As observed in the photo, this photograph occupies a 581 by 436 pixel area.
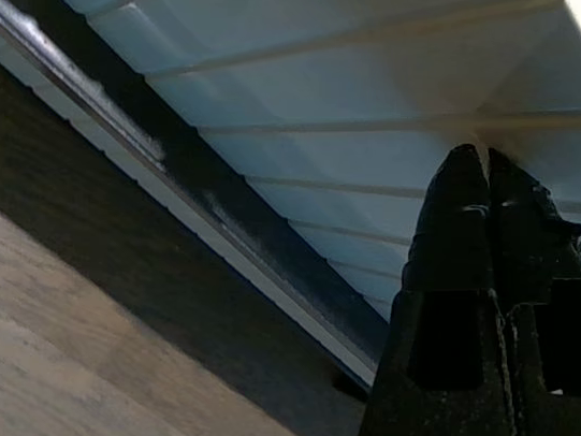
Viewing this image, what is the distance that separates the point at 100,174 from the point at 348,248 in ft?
0.965

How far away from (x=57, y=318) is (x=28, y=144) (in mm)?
110

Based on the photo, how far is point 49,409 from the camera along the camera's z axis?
47.4 centimetres

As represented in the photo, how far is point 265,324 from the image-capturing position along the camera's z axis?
0.547 m

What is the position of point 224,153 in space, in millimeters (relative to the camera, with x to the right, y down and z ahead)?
(-18, -20, 218)

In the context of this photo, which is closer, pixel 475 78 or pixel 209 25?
pixel 475 78

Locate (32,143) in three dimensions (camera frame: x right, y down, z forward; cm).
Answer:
(-15.2, -4.6, 45.9)

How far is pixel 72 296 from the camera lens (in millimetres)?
476

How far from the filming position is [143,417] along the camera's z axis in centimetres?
50.3

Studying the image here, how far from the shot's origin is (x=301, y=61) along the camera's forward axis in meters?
0.144

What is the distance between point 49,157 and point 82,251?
6.2 centimetres

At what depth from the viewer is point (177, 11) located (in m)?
0.160

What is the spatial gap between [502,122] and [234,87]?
7.6 cm

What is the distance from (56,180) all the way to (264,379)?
0.691 feet

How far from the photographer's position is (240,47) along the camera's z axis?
155mm

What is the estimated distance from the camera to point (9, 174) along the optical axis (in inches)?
17.84

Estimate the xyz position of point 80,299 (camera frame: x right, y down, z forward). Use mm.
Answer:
(-130, 52, 478)

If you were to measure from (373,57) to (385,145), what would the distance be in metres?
0.028

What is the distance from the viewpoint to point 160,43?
0.181 metres
